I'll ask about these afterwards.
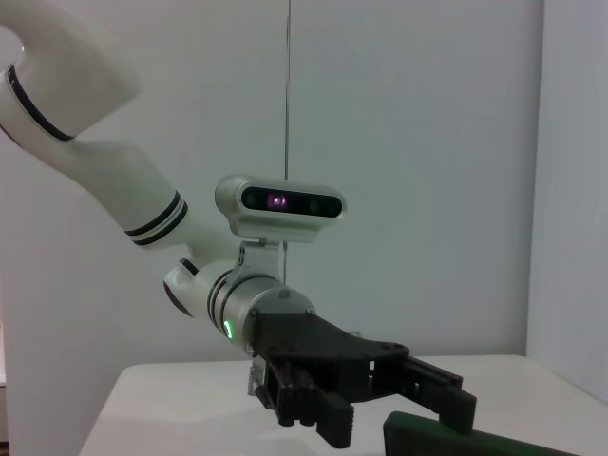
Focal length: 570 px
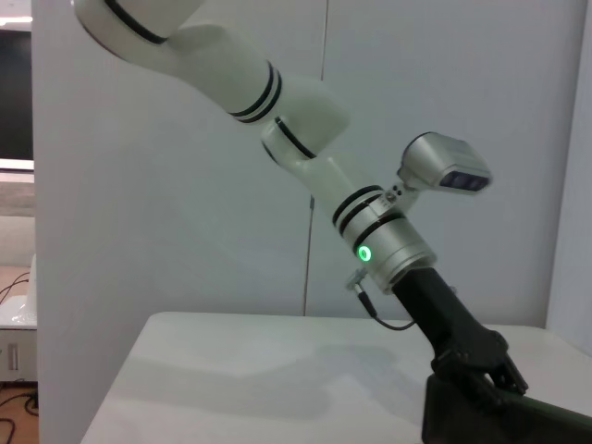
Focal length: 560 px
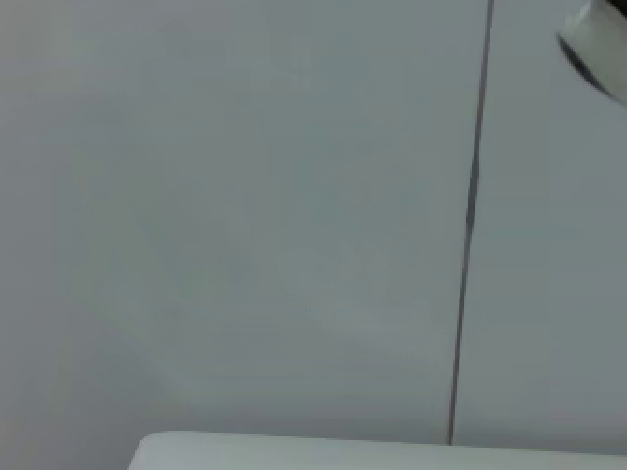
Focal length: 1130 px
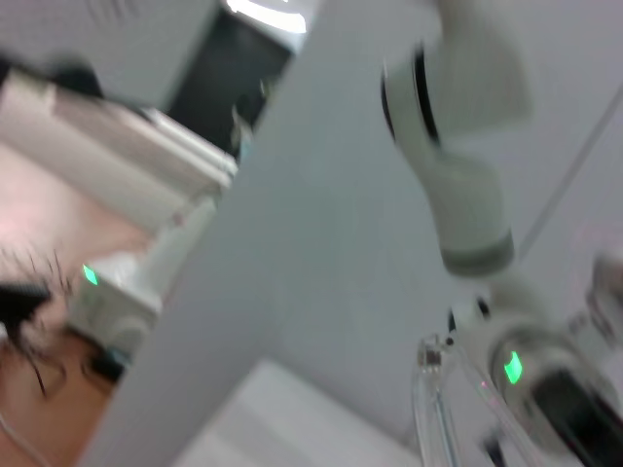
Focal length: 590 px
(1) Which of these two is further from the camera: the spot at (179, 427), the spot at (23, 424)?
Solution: the spot at (23, 424)
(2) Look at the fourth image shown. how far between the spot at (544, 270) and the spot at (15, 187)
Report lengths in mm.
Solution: about 2579 mm
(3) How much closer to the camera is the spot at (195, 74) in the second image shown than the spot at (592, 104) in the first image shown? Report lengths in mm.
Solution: 253 mm
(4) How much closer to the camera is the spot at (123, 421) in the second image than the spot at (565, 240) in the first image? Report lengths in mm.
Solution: 252 mm
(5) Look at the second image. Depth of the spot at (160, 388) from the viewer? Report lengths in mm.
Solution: about 557 mm
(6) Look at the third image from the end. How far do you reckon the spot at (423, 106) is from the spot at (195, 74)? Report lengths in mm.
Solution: about 404 mm
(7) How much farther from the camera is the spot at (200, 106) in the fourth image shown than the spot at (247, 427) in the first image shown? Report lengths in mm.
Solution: 3824 mm
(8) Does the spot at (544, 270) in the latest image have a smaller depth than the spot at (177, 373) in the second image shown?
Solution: no
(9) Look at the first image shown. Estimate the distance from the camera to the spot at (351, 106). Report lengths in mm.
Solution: about 765 mm
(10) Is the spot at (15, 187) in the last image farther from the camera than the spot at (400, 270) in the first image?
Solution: yes
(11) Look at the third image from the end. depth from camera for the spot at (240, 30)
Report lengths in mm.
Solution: about 715 mm
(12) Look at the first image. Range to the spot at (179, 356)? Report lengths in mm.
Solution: about 783 mm
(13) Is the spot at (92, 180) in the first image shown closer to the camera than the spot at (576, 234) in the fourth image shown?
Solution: yes
